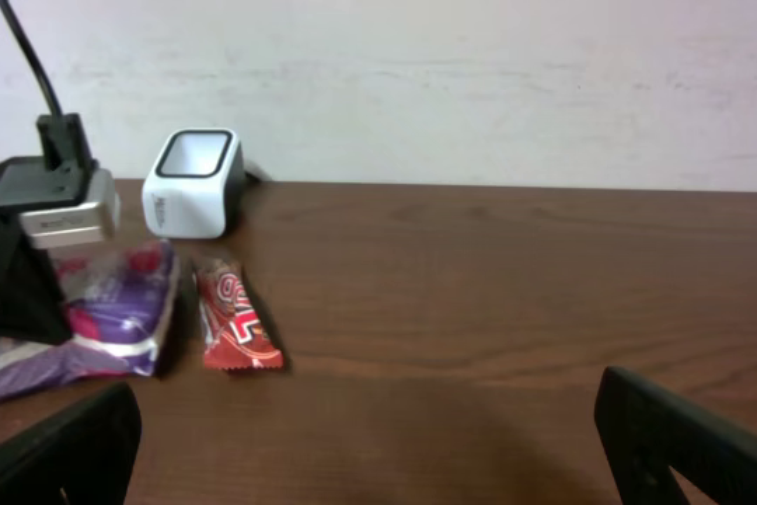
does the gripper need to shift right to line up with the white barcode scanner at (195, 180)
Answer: No
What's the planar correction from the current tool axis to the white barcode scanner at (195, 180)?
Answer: Left 167mm and down 55mm
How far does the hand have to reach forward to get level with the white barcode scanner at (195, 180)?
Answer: 377mm
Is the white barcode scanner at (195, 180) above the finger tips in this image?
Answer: Yes
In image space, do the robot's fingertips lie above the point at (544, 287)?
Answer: No
